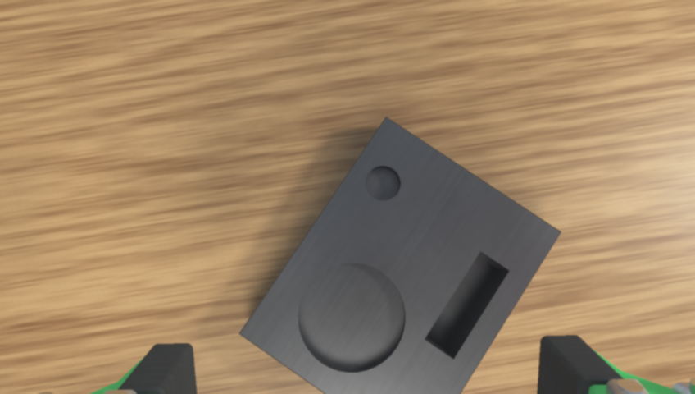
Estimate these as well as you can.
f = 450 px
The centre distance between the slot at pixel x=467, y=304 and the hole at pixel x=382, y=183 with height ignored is 5.8 cm.
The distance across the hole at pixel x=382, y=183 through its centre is 1.4 cm.
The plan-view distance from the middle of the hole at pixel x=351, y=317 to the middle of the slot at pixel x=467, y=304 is 4.6 cm.
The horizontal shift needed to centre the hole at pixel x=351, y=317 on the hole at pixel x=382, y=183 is 5.4 cm.
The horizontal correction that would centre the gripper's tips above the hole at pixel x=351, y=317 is 0.8 cm.
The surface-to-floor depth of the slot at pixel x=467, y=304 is 1.6 cm.
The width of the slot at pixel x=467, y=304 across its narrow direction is 1.4 cm.
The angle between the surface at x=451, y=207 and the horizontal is 0 deg.
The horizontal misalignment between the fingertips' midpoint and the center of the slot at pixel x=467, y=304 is 4.4 cm.
